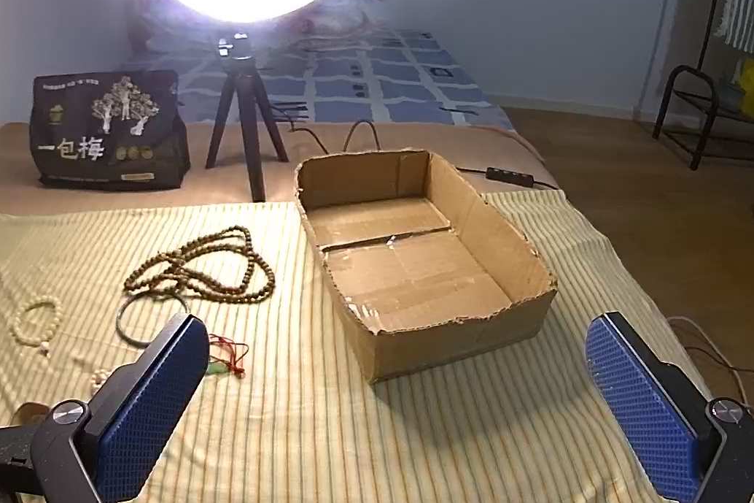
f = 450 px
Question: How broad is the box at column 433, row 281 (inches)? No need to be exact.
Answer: My estimate is 7 in.

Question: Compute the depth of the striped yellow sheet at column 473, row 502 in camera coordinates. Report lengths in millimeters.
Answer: Maybe 235 mm.

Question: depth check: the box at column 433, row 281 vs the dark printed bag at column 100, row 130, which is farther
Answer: The more distant is the dark printed bag.

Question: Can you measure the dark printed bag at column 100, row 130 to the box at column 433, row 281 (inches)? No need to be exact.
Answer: Approximately 18 in.

